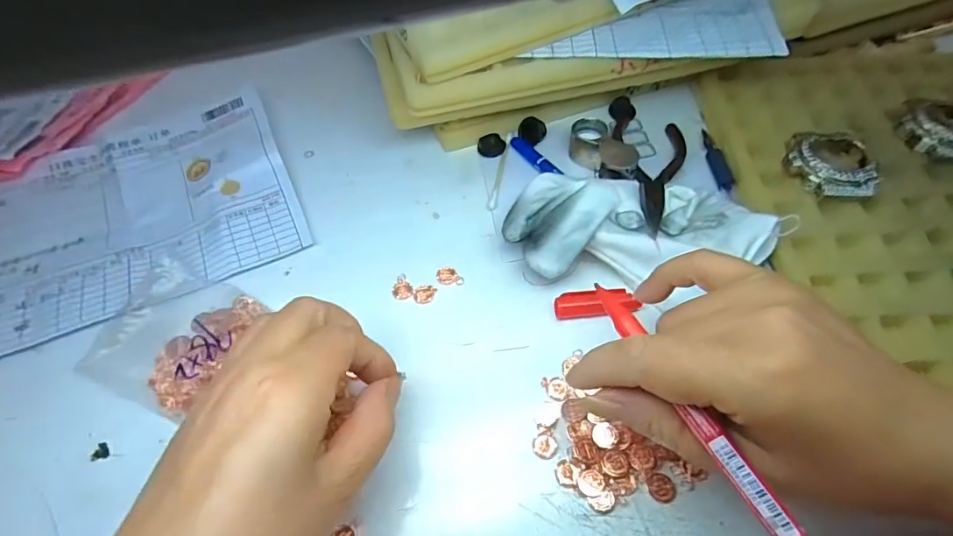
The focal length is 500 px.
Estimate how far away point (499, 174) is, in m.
0.33
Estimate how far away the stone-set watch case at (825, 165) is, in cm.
29.7
